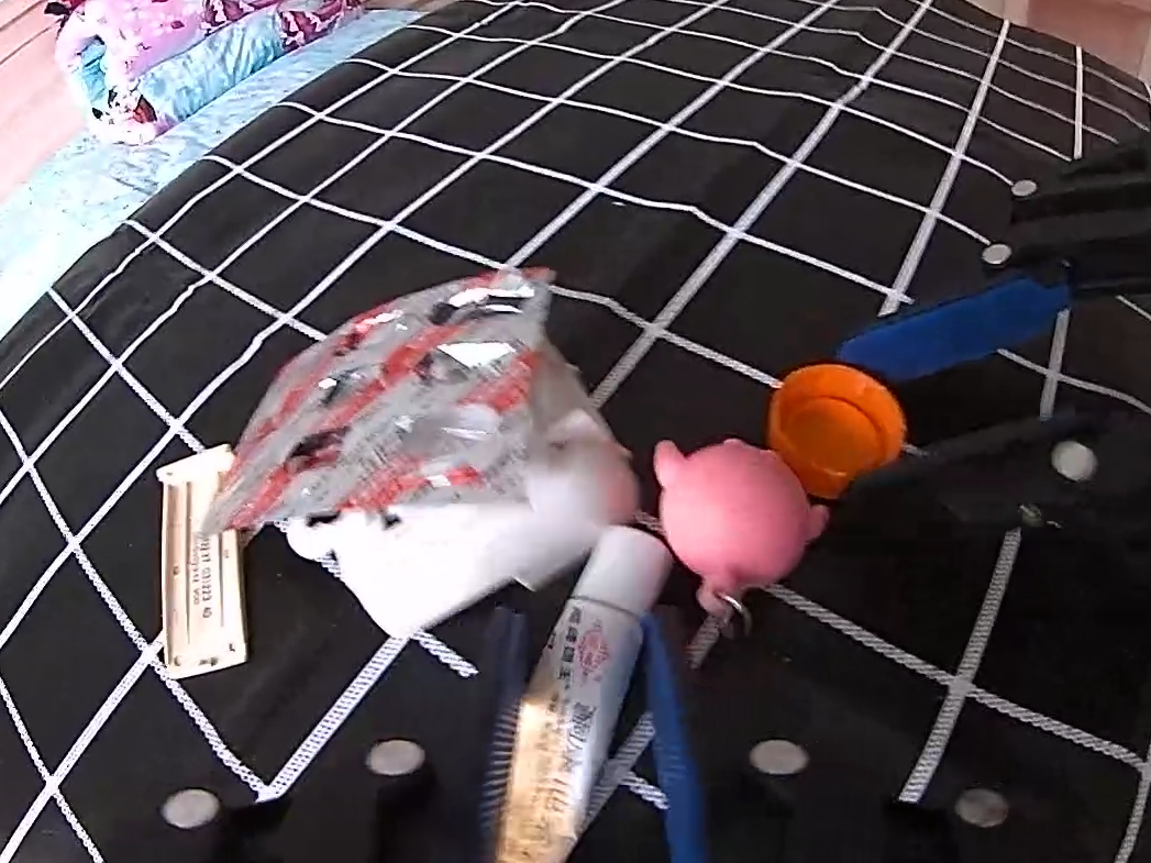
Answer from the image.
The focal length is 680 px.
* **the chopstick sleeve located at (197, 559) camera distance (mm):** 147
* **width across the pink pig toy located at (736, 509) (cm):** 3.6
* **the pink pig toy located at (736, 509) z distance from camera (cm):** 11.8
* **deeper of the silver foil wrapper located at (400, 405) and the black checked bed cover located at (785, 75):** black checked bed cover
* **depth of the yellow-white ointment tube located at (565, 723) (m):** 0.111
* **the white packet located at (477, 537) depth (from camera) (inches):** 4.8
